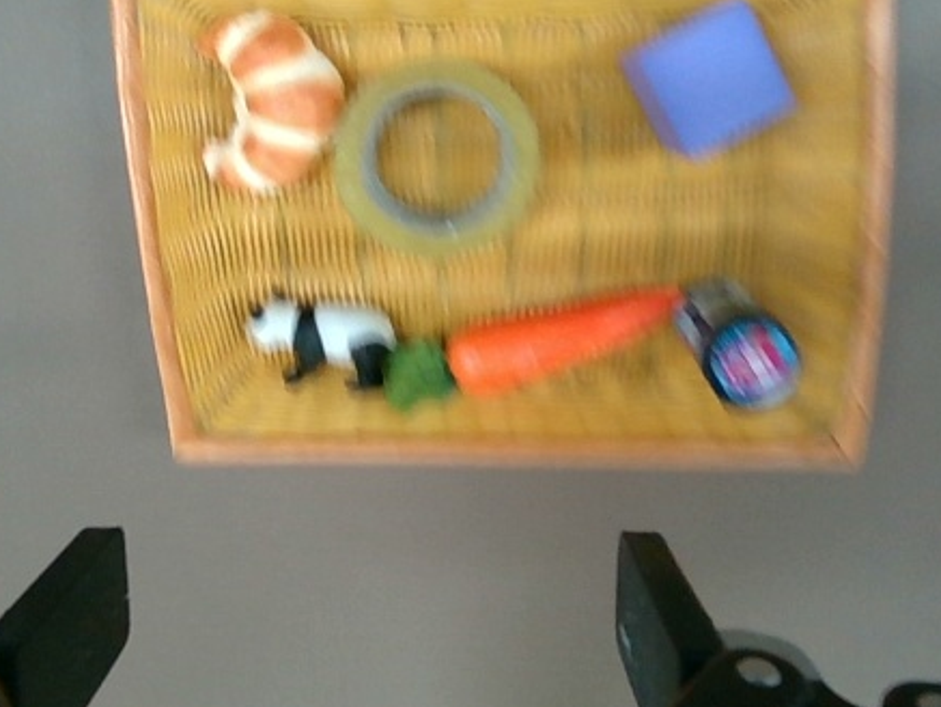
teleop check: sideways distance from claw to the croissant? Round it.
6 cm left

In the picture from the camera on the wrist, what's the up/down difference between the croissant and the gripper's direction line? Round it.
13 cm up

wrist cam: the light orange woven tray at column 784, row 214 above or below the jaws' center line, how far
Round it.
6 cm up

